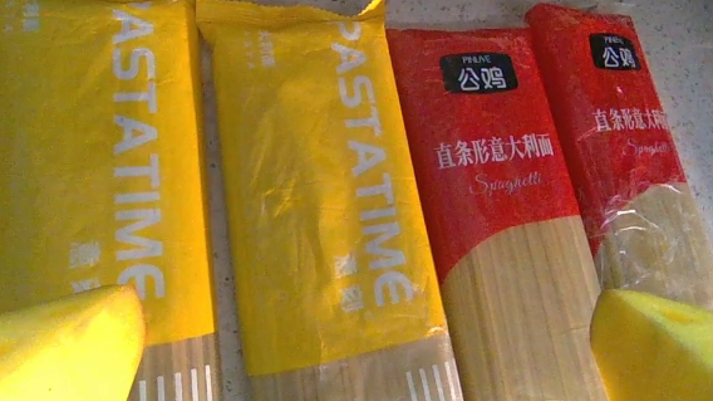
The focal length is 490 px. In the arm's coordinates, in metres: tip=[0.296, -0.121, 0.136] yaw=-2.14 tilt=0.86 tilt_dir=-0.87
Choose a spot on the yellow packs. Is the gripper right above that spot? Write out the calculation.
Yellow packs: at (83, 147)
Spot straight below the gripper: (281, 310)
Gap right in the picture ≈ -0.077 m
Gap up in the picture ≈ 0.056 m
Picture right, in the arm's axes = (cos(yaw), sin(yaw)) = (cos(-2.14), sin(-2.14)) = (-0.539, -0.842)
Picture up, in the arm's axes = (-sin(yaw), cos(yaw)) = (0.842, -0.539)
Move = gap right × picture right + gap up × picture up = -0.077 × (-0.539, -0.842) + 0.056 × (0.842, -0.539) = (0.089, 0.035) m
Goal = tip + move = (0.296, -0.121) + (0.089, 0.035) = (0.385, -0.086) m
Distance to move = √(0.089² + 0.035²) = 0.096 m
Lined up (within 0.02 m)? 0.096 ≥ 0.02, so no
